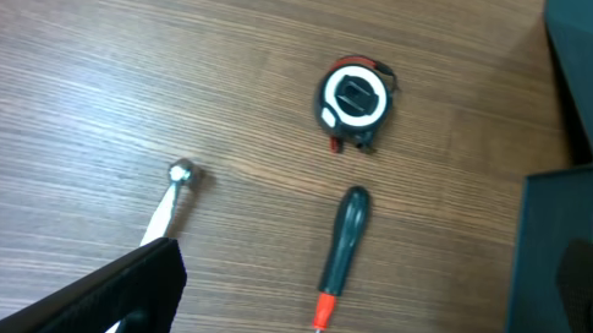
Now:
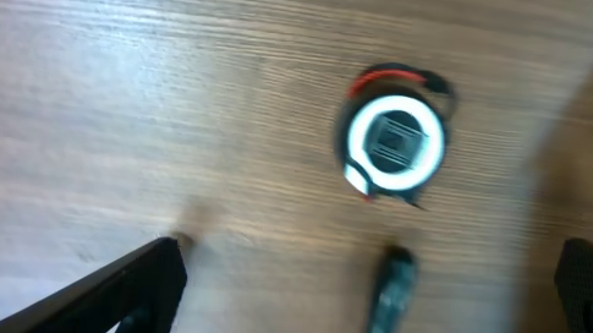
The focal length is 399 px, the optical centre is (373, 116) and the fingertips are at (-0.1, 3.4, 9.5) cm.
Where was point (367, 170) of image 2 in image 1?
[336, 111]
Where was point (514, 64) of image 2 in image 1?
[437, 72]
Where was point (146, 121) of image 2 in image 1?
[184, 83]
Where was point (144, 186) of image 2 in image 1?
[175, 127]
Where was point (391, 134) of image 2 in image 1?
[353, 89]
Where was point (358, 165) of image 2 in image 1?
[330, 107]
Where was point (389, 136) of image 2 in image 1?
[352, 90]
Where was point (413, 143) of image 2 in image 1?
[368, 99]
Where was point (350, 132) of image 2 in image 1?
[327, 86]
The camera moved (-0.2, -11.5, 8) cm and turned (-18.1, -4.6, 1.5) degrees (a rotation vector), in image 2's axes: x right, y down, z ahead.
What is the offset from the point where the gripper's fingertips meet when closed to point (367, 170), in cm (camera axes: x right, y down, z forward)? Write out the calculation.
Match in image 1: (336, 111)
Lens distortion: small
Corrected for the turn = (336, 111) rotated by (18.1, 4.6, -1.5) degrees = (365, -19)
Shift in y = -19 − 170 = -189 px
Pixels from centre = -19 − 116 = -135 px
Depth = (focal length × move down − pixels from centre × move ahead) / shift = (399 × (-11.5) − (-135) × 8) / (-189) = (-4588.5 − (-1080)) / (-189) = -3508.5 / (-189) = 18.6 cm
Right of the camera = (x − centre x) × depth / focal length = (367 − 373) × 18.6 / 399 = -0.3 cm
Down from the camera = (y − centre y) × depth / focal length = (170 − 116) × 18.6 / 399 = 2.5 cm
From the fingertips = (right, down, depth) − fingertips = (-0.3, 2.5, 18.6) − (-0.1, 3.4, 9.5) = (-0.2, -0.9, 9.1) cm
Between the fingers? no
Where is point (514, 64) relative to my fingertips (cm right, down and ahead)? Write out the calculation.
Match in image 1: (437, 72)
Lens distortion: small
Corrected for the turn = (437, 72) rotated by (18.1, 4.6, -1.5) degrees = (475, -69)
Shift in y = -69 − 64 = -133 px
Pixels from centre = -69 − 116 = -185 px
Depth = (focal length × move down − pixels from centre × move ahead) / shift = (399 × (-11.5) − (-185) × 8) / (-133) = (-4588.5 − (-1480)) / (-133) = -3108.5 / (-133) = 23.4 cm
Right of the camera = (x − centre x) × depth / focal length = (514 − 373) × 23.4 / 399 = 8.3 cm
Down from the camera = (y − centre y) × depth / focal length = (64 − 116) × 23.4 / 399 = -3.0 cm
From the fingertips = (right, down, depth) − fingertips = (8.3, -3.0, 23.4) − (-0.1, 3.4, 9.5) = (8.4, -6.4, 13.9) cm
Between the fingers? no
